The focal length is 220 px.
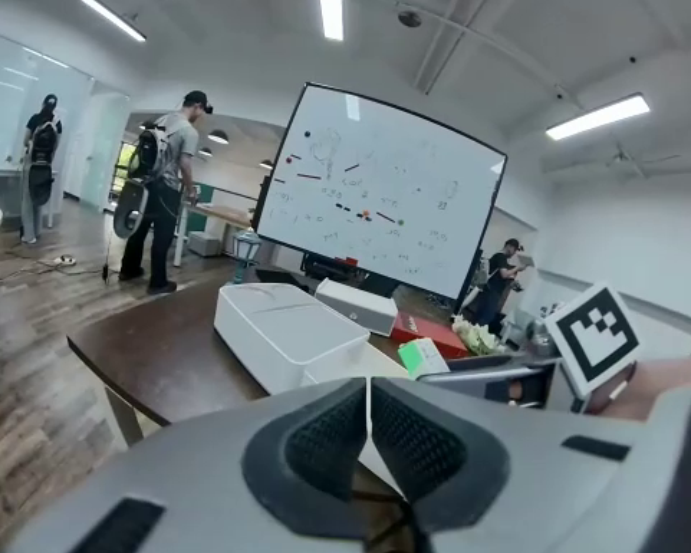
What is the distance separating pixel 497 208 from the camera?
279.9cm

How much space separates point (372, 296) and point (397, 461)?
619 millimetres

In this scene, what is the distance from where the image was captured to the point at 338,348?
1.096 ft

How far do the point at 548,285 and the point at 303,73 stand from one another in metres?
4.972

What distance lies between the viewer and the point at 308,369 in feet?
0.924

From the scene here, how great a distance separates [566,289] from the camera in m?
2.228

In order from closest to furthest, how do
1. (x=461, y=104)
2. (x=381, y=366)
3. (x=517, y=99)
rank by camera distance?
1. (x=381, y=366)
2. (x=517, y=99)
3. (x=461, y=104)

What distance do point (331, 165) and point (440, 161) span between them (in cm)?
55.3

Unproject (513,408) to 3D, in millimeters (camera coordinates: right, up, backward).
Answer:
(61, -51, -60)

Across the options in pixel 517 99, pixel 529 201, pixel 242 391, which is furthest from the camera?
pixel 529 201

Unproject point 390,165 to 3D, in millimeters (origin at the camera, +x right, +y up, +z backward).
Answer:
(214, 547, -976)

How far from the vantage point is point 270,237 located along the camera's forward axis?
1097 millimetres

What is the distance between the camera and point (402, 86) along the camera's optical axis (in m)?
2.431

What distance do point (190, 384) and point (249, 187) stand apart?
3980 millimetres

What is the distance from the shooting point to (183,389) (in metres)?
0.244

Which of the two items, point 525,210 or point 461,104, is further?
point 525,210

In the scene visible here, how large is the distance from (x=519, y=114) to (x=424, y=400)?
12.659ft

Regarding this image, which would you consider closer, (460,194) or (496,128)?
(460,194)

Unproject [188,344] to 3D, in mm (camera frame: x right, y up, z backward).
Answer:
(-275, -119, -333)

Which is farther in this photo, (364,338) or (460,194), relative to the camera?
(460,194)

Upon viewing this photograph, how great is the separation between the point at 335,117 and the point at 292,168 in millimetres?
347

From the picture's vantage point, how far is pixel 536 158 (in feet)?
8.151

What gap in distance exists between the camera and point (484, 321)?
245.5 centimetres
